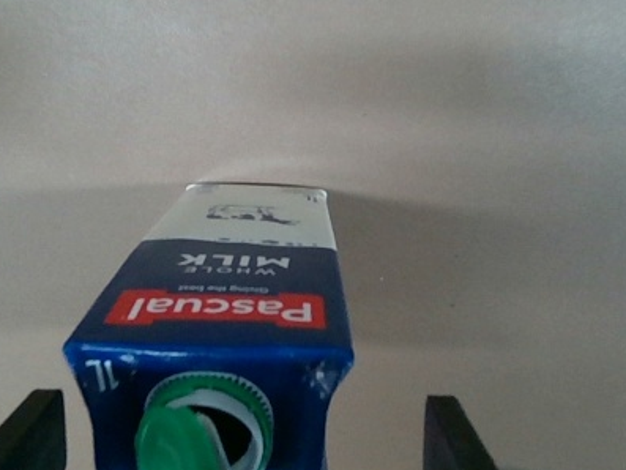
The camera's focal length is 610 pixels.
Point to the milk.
(223,363)
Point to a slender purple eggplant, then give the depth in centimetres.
I can't see the slender purple eggplant here.
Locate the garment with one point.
This photo doesn't show any garment.
